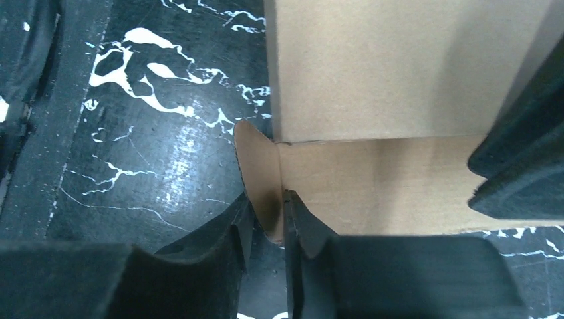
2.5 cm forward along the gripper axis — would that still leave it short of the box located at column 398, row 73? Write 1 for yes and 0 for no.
1
